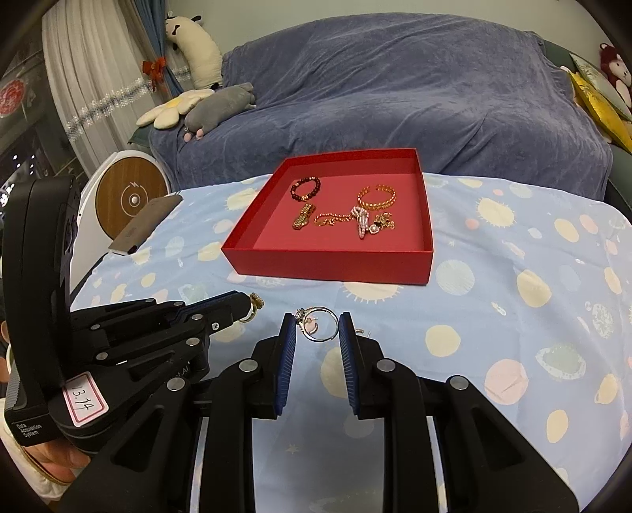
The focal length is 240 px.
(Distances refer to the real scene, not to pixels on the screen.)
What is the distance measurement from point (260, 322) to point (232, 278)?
0.09 meters

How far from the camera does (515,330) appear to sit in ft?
0.56

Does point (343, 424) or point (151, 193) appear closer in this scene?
point (343, 424)

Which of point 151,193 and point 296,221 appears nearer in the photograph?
point 296,221

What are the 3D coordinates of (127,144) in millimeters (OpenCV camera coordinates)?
(-1191, -704, 1065)

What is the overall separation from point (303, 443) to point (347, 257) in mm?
177

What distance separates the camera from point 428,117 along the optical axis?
0.64 meters

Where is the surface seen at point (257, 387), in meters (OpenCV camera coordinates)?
(-0.019, 0.044, 0.071)

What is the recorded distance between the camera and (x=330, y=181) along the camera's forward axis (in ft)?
1.39

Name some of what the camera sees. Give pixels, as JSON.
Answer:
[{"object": "silver ring", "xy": [320, 324]}]

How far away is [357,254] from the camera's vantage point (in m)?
0.23

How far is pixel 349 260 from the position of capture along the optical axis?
0.777 feet

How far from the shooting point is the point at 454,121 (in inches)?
24.15

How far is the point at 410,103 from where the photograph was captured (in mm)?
693

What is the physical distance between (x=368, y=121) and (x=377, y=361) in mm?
823

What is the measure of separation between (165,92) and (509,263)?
6.547ft

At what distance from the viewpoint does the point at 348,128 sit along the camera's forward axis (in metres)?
0.75

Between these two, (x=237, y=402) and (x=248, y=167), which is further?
(x=248, y=167)
